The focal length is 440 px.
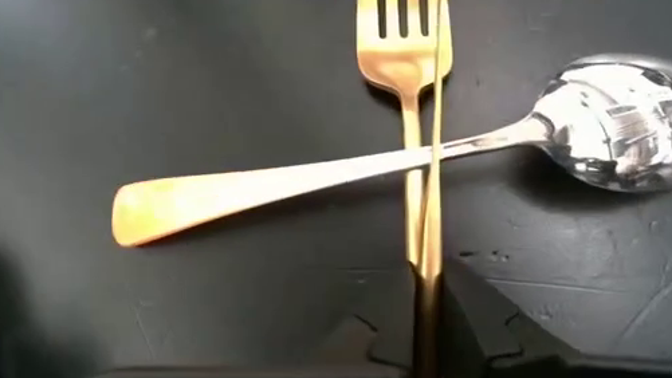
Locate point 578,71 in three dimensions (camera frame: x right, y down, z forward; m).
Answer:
(0.060, -0.029, 0.104)

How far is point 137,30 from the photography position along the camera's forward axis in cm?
14.4

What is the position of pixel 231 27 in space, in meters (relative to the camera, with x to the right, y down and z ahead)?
(-0.032, -0.049, 0.137)

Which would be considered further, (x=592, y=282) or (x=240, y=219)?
(x=240, y=219)

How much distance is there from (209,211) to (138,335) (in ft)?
0.134

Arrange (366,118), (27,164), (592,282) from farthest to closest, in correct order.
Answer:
(27,164)
(366,118)
(592,282)

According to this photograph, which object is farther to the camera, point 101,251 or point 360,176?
point 101,251

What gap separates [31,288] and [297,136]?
0.090 metres

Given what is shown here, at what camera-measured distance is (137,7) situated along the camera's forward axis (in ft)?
0.479

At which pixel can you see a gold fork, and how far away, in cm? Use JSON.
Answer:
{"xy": [400, 66], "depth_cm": 11.7}

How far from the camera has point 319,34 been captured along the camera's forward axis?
131 mm

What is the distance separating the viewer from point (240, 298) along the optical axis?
0.394 ft

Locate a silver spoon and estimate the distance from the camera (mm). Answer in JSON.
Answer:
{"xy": [624, 114], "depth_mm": 97}

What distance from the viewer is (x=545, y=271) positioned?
104 mm

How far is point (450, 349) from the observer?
3.22 inches

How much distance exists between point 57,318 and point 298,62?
0.102 m

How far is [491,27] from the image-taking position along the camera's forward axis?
0.120m

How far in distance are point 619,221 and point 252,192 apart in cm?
9.4

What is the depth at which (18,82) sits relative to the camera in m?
0.150
